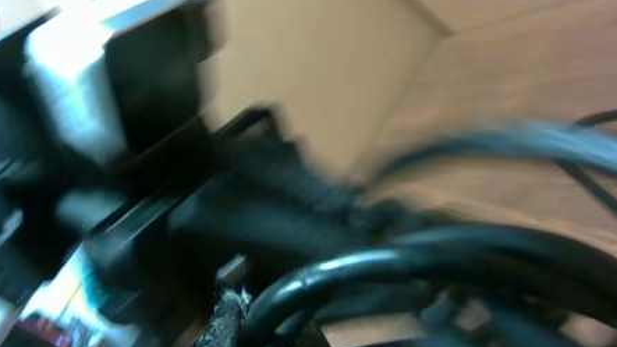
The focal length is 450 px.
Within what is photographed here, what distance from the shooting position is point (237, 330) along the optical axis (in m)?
0.073

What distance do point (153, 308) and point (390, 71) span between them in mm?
984

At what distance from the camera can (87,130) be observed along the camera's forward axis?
4.97 inches

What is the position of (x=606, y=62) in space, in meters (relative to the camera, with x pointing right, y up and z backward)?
(0.381, 0.144, -0.597)

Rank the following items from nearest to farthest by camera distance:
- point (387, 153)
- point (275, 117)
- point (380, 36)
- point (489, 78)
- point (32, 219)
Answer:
point (275, 117) < point (32, 219) < point (489, 78) < point (387, 153) < point (380, 36)

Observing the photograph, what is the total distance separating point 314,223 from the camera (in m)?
0.137

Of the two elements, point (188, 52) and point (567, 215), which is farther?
point (567, 215)

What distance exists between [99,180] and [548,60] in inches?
28.43

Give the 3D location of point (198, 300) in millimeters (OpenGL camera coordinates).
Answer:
(-38, -44, -157)

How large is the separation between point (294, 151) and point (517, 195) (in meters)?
0.507

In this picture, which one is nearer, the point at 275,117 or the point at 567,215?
the point at 275,117

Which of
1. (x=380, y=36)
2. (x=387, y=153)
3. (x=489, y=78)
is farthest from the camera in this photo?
(x=380, y=36)

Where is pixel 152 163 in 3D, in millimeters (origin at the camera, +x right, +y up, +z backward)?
(-52, 3, -148)

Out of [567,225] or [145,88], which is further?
[567,225]

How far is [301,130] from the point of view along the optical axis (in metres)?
1.013

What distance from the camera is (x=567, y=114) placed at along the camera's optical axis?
0.601 metres

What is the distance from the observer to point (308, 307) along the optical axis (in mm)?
78

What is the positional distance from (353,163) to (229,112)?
12.10 inches

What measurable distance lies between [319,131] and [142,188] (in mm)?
884

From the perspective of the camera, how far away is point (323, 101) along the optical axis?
1.022 m

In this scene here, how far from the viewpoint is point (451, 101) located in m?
0.866

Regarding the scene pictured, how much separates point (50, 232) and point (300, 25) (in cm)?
84.5

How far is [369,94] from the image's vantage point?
3.450 ft
